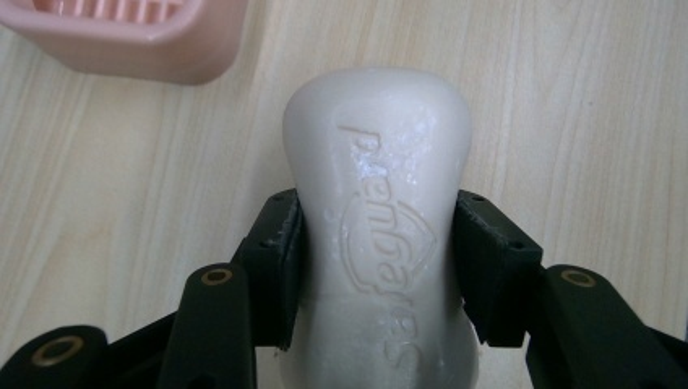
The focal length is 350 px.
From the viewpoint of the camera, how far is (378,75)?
8.0 centimetres

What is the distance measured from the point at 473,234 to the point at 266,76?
0.376ft

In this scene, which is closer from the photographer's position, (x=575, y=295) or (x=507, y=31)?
(x=575, y=295)

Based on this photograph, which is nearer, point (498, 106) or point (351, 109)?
point (351, 109)

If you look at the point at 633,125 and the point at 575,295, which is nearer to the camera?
the point at 575,295

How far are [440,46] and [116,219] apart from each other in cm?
15.7

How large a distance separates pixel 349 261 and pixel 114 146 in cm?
13.2

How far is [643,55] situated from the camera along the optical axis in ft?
0.496

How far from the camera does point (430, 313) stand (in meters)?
0.069

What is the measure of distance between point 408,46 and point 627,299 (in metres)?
0.138

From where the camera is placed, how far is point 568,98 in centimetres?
14.9

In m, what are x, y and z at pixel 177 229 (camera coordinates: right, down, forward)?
(-0.069, 0.014, 0.146)

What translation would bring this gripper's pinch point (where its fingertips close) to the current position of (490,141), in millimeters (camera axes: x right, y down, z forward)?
(52, -30, 34)

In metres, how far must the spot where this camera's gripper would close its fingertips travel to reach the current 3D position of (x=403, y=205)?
0.041

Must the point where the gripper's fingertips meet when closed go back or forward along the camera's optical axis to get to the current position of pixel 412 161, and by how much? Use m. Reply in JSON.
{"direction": "back", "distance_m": 0.039}

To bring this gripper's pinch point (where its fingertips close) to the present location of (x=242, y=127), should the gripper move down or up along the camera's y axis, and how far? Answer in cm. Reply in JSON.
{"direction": "up", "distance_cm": 3.6}

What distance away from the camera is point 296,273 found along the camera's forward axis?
77mm

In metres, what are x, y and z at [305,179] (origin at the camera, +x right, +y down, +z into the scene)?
(-0.009, -0.004, 0.080)

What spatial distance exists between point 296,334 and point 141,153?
0.116 meters

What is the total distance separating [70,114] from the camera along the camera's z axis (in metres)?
0.152

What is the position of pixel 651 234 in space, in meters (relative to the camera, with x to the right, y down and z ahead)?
(0.126, 0.016, 0.143)

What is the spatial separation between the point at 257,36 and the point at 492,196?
122 mm

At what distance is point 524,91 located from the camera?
150 millimetres

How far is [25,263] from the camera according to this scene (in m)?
0.146

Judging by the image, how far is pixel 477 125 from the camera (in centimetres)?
14.8
